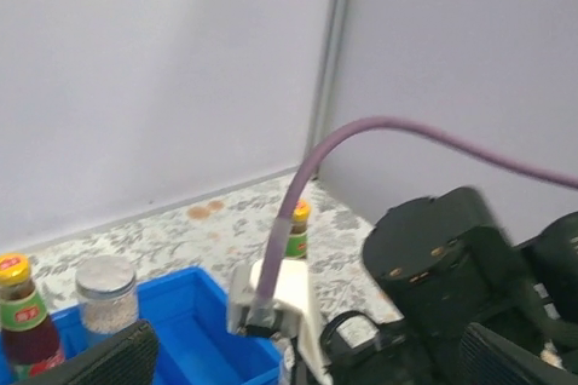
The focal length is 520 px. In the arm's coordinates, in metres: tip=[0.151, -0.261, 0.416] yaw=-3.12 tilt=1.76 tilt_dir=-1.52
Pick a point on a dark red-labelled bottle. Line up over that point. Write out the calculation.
Dark red-labelled bottle: at (32, 348)
Going straight down, the gripper lands: below the image
Error right in the image: about -0.230 m
Error up in the image: about 0.231 m
Image right, in the arm's axes = (cos(yaw), sin(yaw)) = (cos(-3.12), sin(-3.12)) = (-1.000, -0.022)
Image up, in the arm's axes = (-sin(yaw), cos(yaw)) = (0.022, -1.000)
Move = error right * image right + error up * image up = -0.230 * (-1.000, -0.022) + 0.231 * (0.022, -1.000) = (0.235, -0.226) m
New position = tip + move = (0.151, -0.261) + (0.235, -0.226) = (0.386, -0.487) m
Distance to move = sqrt(0.235^2 + (-0.226)^2) = 0.326 m
Lined up to begin with (within 0.02 m)? 0.326 >= 0.02, so no
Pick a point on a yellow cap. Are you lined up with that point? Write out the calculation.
Yellow cap: at (11, 265)
Going straight down, the gripper lands: below the image
Error right in the image: about -0.239 m
Error up in the image: about 0.249 m
Image right, in the arm's axes = (cos(yaw), sin(yaw)) = (cos(-3.12), sin(-3.12)) = (-1.000, -0.022)
Image up, in the arm's axes = (-sin(yaw), cos(yaw)) = (0.022, -1.000)
Move = error right * image right + error up * image up = -0.239 * (-1.000, -0.022) + 0.249 * (0.022, -1.000) = (0.244, -0.244) m
New position = tip + move = (0.151, -0.261) + (0.244, -0.244) = (0.395, -0.505) m
Distance to move = sqrt(0.244^2 + (-0.244)^2) = 0.345 m
Lined up (within 0.02 m)? 0.345 >= 0.02, so no
